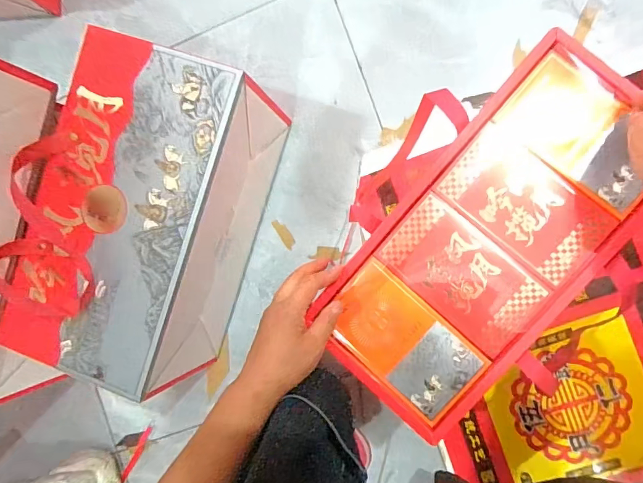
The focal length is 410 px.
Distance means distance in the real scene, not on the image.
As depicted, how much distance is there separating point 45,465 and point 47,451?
0.037 metres

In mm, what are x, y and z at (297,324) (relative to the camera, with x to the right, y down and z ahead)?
(-20, 77, 382)

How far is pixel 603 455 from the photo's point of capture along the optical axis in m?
0.555

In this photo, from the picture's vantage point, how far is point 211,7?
70.9 cm

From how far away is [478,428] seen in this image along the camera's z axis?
590 mm

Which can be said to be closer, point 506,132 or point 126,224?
point 506,132

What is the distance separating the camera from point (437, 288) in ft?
1.388

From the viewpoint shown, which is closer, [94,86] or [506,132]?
[506,132]

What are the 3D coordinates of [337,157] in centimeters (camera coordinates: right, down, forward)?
(2.8, -13.1, 65.1)

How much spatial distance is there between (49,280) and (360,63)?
1.699 ft

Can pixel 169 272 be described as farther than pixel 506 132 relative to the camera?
Yes

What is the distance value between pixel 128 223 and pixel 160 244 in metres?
0.049

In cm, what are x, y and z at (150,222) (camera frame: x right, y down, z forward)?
(-19.5, -2.2, 49.8)

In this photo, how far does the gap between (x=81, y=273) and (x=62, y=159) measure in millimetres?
136

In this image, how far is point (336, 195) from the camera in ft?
2.154

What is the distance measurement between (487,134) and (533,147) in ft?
0.159

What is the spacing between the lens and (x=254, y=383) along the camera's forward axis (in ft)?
1.176

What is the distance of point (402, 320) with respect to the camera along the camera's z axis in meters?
0.428

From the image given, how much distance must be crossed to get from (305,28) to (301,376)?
1.765 ft

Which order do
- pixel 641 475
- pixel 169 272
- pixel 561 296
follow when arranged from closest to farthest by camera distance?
pixel 561 296
pixel 169 272
pixel 641 475

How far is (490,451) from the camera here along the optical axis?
58.1 centimetres

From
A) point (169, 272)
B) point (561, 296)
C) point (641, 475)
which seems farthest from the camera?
point (641, 475)

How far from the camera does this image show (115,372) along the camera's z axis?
0.498m
